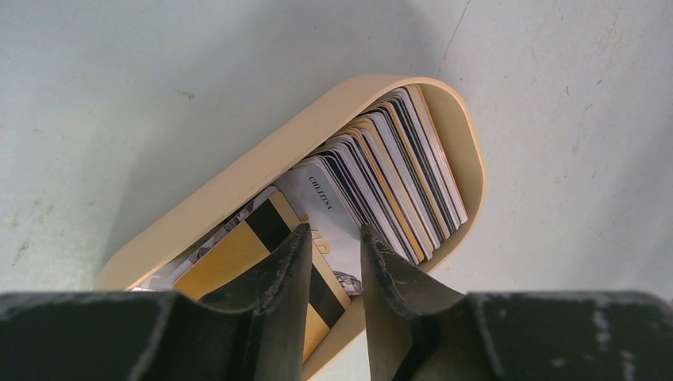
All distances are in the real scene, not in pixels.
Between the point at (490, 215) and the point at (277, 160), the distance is 7.6 inches.
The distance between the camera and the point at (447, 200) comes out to 6.6 inches.
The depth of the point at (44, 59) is 4.5 inches.
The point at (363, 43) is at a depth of 6.5 inches.
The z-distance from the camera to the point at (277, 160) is 5.1 inches.
